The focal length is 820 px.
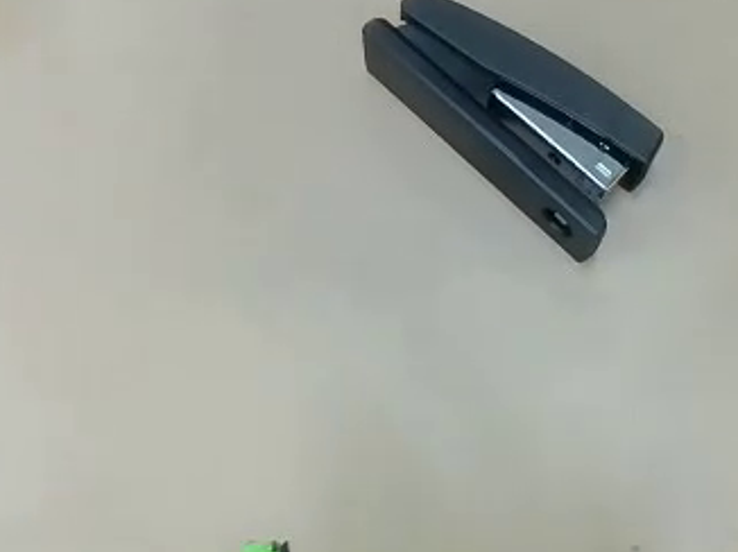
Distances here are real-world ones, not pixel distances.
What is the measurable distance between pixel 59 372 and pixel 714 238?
0.267 metres

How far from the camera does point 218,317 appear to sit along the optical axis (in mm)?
314

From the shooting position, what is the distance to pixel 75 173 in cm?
33.5

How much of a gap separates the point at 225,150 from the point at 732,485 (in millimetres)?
240

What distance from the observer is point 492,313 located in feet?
0.996

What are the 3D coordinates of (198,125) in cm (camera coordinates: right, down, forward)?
(-7.2, -6.3, 33.4)

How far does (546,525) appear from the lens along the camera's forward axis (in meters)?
0.283

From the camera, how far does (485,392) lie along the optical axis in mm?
297

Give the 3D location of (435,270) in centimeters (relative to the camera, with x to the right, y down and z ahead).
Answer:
(2.5, -0.2, 31.0)

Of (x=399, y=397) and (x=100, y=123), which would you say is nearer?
(x=399, y=397)

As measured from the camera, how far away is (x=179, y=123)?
335mm

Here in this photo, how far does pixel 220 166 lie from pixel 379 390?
0.112 meters

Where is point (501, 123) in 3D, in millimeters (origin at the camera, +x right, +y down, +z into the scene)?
(49, -58, 300)

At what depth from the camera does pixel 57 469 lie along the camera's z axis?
307mm

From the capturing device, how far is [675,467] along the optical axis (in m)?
0.283

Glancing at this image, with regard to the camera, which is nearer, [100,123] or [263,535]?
[263,535]

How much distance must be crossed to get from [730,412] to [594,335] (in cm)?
6.1

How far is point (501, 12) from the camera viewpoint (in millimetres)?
334

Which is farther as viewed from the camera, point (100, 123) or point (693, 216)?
point (100, 123)

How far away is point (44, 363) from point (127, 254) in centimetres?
5.6

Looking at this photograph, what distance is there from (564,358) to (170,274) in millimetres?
156
